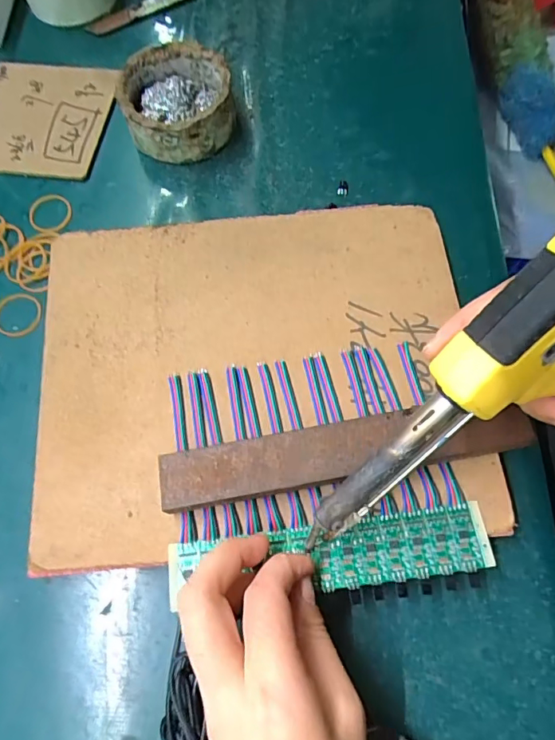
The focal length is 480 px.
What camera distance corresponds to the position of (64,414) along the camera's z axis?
0.939 feet

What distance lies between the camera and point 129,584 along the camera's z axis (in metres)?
0.266

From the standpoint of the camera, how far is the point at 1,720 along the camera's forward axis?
248 mm

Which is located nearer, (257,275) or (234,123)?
(257,275)

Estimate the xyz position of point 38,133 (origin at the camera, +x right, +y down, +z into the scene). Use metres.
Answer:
(-0.194, -0.192, 0.389)

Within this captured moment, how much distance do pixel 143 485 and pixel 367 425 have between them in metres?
0.129

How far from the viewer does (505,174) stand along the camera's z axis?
0.764 m

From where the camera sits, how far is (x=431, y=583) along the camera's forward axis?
0.785 feet

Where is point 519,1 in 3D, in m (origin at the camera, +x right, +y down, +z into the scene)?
(0.436, -0.663, 0.862)

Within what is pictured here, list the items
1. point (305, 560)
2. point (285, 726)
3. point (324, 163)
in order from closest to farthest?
1. point (285, 726)
2. point (305, 560)
3. point (324, 163)

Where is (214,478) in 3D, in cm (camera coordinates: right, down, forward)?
(-3.3, 5.6, 25.0)

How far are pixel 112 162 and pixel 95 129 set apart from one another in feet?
0.123

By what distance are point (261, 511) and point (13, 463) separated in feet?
0.523

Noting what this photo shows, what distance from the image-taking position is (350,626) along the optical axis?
0.253m

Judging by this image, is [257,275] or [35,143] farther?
[35,143]

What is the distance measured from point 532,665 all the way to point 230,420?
200mm

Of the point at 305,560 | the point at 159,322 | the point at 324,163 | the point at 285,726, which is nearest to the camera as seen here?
the point at 285,726

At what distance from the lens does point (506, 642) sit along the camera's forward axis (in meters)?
0.246

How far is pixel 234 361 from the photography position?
0.955ft

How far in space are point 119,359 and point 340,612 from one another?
0.638ft

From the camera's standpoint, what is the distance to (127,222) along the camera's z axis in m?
0.363

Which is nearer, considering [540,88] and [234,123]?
[234,123]

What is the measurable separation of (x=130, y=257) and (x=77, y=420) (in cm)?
11.4
